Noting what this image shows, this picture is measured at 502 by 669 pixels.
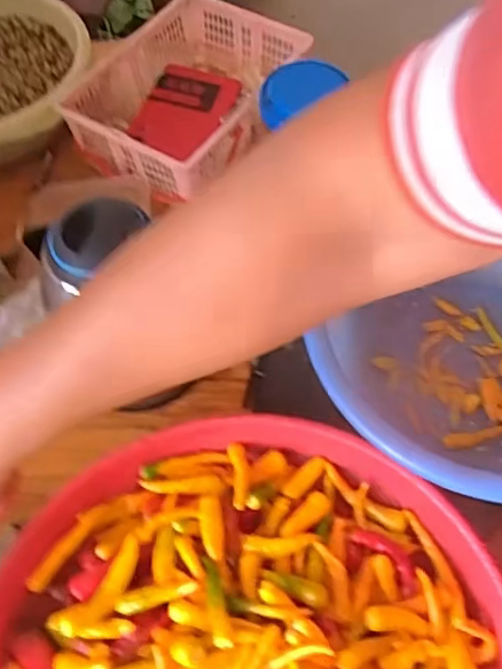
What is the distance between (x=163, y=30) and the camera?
898 millimetres

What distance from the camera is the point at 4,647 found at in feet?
1.834

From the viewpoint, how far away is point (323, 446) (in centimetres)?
61.9

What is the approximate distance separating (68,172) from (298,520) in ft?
1.904

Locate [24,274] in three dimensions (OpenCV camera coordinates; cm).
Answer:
(-27.1, -7.2, 77.9)

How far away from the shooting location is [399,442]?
0.523 metres

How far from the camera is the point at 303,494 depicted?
2.027 feet

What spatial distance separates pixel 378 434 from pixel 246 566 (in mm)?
165

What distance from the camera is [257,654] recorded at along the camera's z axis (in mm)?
495

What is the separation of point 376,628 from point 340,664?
4.7cm

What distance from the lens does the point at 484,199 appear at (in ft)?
0.713

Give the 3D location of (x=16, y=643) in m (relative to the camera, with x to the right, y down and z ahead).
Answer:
(-0.203, 0.269, 0.562)

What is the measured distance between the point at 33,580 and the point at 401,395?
0.400 m

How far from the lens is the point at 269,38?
0.874 m

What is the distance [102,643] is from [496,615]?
0.340 meters

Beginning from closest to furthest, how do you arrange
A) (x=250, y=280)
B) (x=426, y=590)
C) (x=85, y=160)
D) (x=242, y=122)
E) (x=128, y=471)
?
(x=250, y=280) < (x=426, y=590) < (x=128, y=471) < (x=242, y=122) < (x=85, y=160)

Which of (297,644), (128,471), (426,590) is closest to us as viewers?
(297,644)

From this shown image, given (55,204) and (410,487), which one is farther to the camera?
(55,204)

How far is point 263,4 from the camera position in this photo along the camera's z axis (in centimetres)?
210.8

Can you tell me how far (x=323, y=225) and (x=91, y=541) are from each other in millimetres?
460

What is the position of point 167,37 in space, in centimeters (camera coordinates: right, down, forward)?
(-11.5, -41.8, 90.8)

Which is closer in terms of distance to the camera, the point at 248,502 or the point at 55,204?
the point at 248,502
